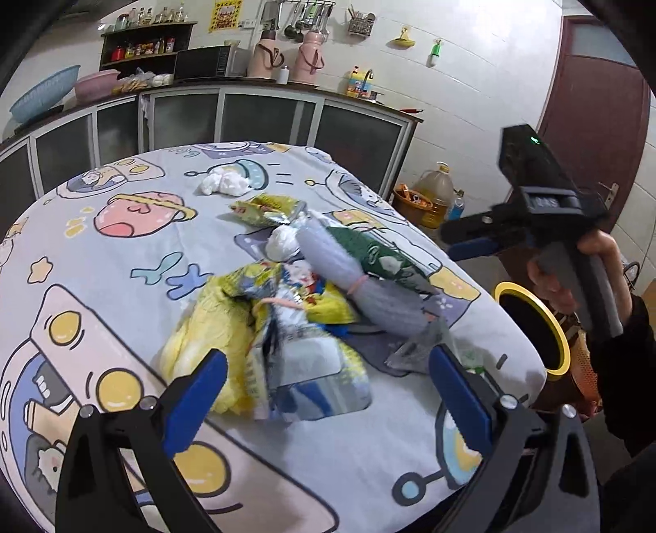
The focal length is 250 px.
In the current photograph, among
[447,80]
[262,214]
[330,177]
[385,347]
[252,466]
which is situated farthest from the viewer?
[447,80]

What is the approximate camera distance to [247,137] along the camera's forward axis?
4.047 ft

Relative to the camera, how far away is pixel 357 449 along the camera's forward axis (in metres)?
0.151

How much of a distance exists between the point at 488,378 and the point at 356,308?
0.559 ft

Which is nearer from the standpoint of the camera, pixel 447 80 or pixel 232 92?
pixel 232 92

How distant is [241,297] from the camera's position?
20.1 centimetres

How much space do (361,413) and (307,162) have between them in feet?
1.857

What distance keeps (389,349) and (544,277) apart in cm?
17.1

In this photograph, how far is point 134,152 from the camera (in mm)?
1234

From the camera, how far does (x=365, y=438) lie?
15.9 cm

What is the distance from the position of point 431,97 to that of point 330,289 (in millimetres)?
1908

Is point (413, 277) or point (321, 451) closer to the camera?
point (321, 451)

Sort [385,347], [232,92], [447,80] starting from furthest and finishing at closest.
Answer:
[447,80] > [232,92] > [385,347]

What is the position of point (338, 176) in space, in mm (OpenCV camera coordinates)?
(24, -238, 552)

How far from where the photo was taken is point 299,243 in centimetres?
22.7

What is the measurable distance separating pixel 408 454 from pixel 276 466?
0.098m

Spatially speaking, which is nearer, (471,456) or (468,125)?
(471,456)

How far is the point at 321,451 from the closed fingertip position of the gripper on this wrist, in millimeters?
87

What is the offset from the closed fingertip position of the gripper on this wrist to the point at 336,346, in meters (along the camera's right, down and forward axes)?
(0.005, 0.003, 0.007)

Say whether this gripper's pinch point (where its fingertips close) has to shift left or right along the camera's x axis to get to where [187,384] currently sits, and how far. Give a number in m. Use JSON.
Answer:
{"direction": "left", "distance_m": 0.054}

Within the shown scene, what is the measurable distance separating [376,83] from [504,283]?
1.649 m

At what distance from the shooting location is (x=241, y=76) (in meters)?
1.248

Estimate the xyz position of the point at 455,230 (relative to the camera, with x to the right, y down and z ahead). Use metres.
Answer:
(0.094, -0.036, 0.166)

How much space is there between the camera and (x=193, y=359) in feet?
0.472

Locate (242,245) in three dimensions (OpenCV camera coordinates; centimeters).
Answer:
(-10.6, -4.2, 29.8)

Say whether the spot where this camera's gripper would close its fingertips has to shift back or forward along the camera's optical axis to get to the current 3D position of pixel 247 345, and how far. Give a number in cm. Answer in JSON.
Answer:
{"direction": "forward", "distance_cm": 3.3}

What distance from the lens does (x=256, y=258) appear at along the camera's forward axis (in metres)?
0.286
